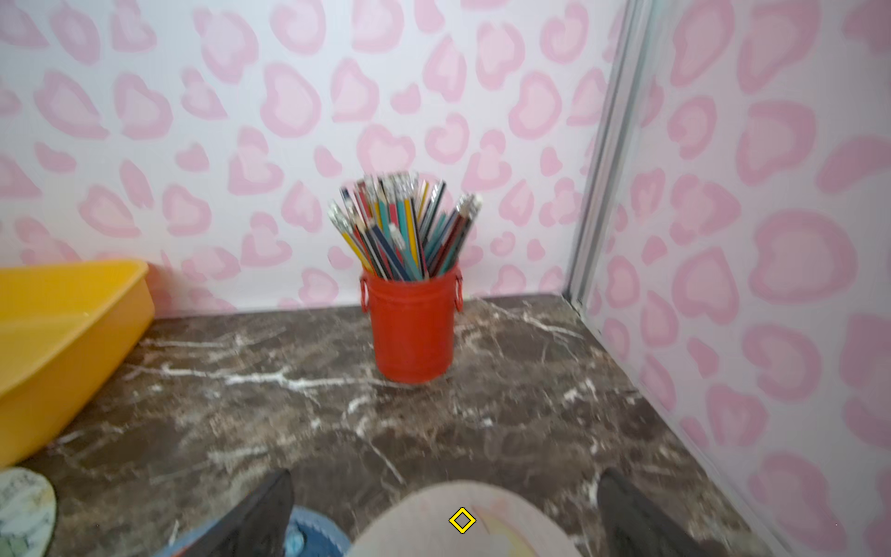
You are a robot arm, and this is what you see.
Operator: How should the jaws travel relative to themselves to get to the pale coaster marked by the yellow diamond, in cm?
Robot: right 1.4, down 15.9, forward 6.7
